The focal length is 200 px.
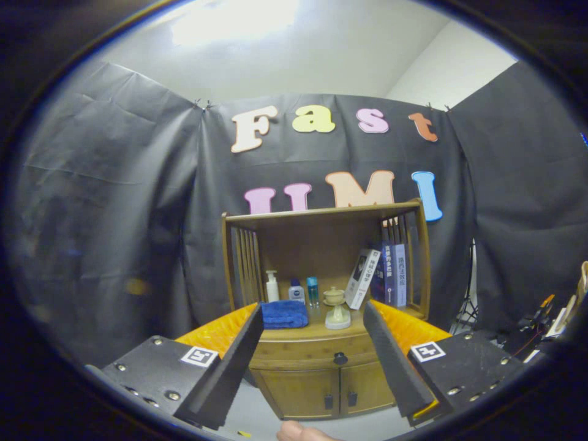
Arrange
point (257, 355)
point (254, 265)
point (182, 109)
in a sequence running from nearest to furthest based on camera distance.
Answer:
point (257, 355)
point (254, 265)
point (182, 109)

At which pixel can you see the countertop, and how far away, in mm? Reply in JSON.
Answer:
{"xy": [315, 332], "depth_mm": 480}

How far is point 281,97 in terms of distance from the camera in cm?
101.4

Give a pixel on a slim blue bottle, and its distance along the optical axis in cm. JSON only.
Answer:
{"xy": [312, 290], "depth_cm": 72.2}

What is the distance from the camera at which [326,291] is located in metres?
0.74

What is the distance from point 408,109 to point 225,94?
1.47m

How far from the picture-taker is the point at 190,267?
2.626ft

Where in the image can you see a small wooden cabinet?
(321, 383)

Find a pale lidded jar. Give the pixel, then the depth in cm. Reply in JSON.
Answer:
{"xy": [337, 307], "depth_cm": 53.6}

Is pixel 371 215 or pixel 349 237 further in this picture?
pixel 349 237

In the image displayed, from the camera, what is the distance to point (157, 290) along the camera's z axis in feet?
2.10

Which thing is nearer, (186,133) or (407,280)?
(407,280)

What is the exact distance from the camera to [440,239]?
0.84m

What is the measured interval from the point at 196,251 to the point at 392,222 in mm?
834

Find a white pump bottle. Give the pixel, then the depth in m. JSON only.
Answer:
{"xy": [272, 286], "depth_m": 0.747}

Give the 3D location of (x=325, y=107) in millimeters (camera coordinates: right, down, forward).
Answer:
(165, -762, 988)

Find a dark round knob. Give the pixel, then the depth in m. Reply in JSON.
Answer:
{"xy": [339, 358], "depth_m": 0.400}

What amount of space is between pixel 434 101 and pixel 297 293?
6.412 feet

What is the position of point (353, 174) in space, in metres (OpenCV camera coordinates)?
(0.280, -0.256, 0.904)

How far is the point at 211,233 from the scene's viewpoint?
86.3 centimetres

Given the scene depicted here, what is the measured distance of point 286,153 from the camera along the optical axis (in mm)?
929

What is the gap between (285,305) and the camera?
606 mm

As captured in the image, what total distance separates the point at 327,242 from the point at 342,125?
729 mm
